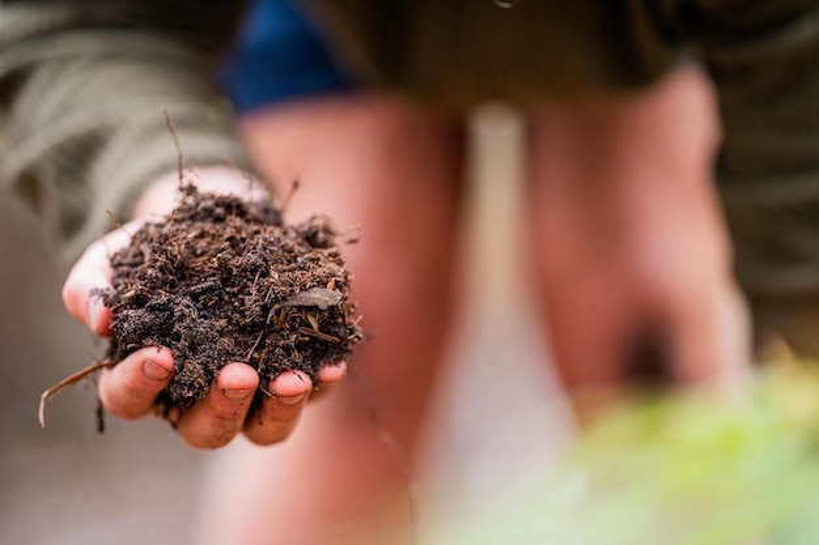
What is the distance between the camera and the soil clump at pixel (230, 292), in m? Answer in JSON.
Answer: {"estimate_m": 0.532}
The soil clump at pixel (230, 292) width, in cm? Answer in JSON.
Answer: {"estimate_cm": 9.8}
